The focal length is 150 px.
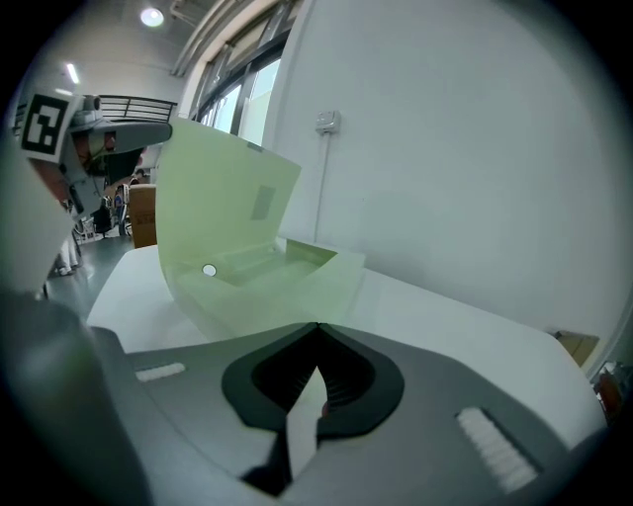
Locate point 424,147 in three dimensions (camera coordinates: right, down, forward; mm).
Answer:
(316, -305, 336)

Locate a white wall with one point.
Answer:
(444,148)

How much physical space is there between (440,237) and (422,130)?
0.331 m

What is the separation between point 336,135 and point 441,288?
635mm

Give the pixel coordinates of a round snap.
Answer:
(208, 271)

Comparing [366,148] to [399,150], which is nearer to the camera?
[399,150]

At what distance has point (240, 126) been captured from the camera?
118.0 centimetres

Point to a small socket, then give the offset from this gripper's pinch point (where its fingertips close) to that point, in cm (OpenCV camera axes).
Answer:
[328, 122], offset (4.4, -51.9, 33.7)

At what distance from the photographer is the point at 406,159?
0.374 meters

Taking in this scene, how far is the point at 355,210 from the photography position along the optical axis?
0.492 m

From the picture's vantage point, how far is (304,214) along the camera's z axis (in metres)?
0.606

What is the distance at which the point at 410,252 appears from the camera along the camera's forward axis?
42.2 cm

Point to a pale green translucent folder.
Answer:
(247, 256)

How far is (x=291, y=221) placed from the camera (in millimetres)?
647

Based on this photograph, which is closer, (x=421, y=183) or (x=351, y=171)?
(x=421, y=183)

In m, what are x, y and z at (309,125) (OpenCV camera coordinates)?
(-0.039, -0.519, 0.511)

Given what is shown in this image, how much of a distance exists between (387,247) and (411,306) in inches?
8.89

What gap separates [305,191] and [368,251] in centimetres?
34.4

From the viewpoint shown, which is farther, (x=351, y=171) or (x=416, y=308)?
(x=351, y=171)

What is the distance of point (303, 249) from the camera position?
0.424m

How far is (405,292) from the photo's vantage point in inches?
12.93
